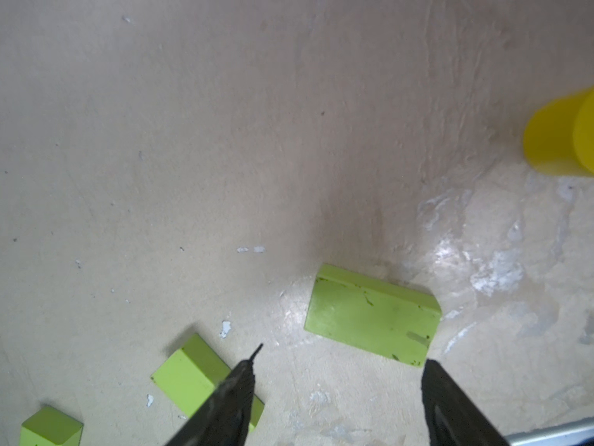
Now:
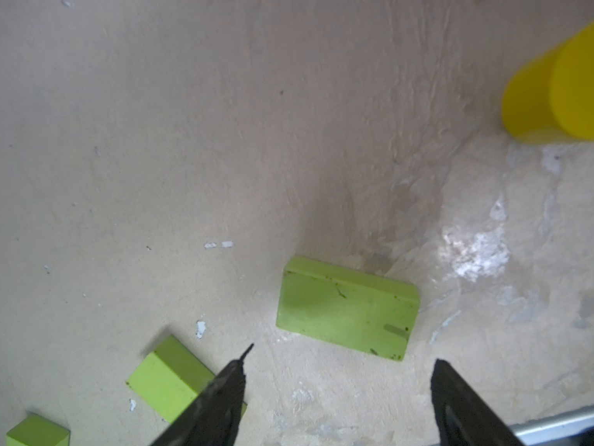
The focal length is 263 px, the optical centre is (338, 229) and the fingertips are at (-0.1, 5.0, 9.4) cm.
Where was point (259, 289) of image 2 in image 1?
[286, 293]
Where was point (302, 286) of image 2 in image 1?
[332, 292]
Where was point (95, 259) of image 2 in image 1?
[128, 256]
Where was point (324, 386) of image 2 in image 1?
[341, 388]
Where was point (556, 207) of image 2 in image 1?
[567, 231]
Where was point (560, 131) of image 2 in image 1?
[579, 168]
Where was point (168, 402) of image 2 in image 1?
[190, 399]
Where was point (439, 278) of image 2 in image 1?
[457, 291]
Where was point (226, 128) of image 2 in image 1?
[267, 142]
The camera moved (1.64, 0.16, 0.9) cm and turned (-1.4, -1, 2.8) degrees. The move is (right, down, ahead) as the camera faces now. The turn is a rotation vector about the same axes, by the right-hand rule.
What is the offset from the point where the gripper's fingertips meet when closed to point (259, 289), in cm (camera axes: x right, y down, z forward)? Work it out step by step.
In image 1: (286, 293)
Lens distortion: small
Corrected for the turn = (286, 293) rotated by (1.4, 1, -2.8) degrees = (294, 288)
Parallax in x = 294 - 259 = 35 px
Pixels from centre = 294 - 338 = -44 px
Depth = (focal length * move right - pixels from centre * move ahead) / parallax = (263 * 1.64 - (-44) * 0.9) / 35 = (431.32 - (-39.6)) / 35 = 470.92 / 35 = 13.5 cm
Right of the camera ~ -4.1 cm
Down from the camera ~ 2.9 cm
From the fingertips = (right, down, depth) - fingertips = (-4.1, 2.9, 13.5) - (-0.1, 5.0, 9.4) = (-4.0, -2.1, 4.1) cm
Between the fingers? no
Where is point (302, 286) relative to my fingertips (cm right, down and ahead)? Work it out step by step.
In image 1: (332, 292)
Lens distortion: small
Corrected for the turn = (332, 292) rotated by (1.4, 1, -2.8) degrees = (340, 285)
Parallax in x = 340 - 302 = 38 px
Pixels from centre = 340 - 338 = 2 px
Depth = (focal length * move right - pixels from centre * move ahead) / parallax = (263 * 1.64 - 2 * 0.9) / 38 = (431.32 - 1.8) / 38 = 429.52 / 38 = 11.3 cm
Right of the camera ~ -1.5 cm
Down from the camera ~ 2.3 cm
From the fingertips = (right, down, depth) - fingertips = (-1.5, 2.3, 11.3) - (-0.1, 5.0, 9.4) = (-1.4, -2.7, 1.9) cm
Between the fingers? no
